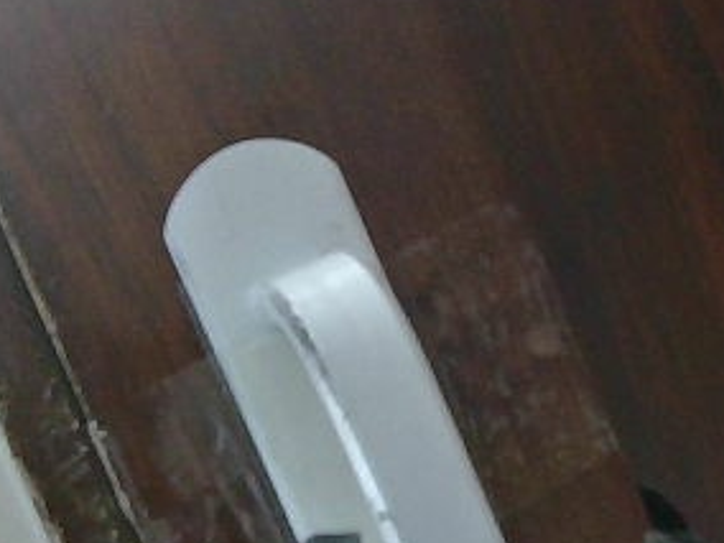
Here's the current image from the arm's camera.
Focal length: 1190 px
Operator: Using depth, how far is the spot at 704,286 from the spot at 133,465 (metres)?
Robot: 0.119
Operator: Using depth, how far is the spot at 286,289 from the spot at 623,531 (metres)?
Robot: 0.086
Operator: Using depth, how far is the spot at 164,169 from the spot at 314,386 (metres)?
Robot: 0.051
Operator: Please tell me the depth of the spot at 704,286 as seen from the camera. Report lengths in metres.
Robot: 0.242
Operator: At what distance from the camera does the spot at 314,386 appear (metres)?
Robot: 0.187
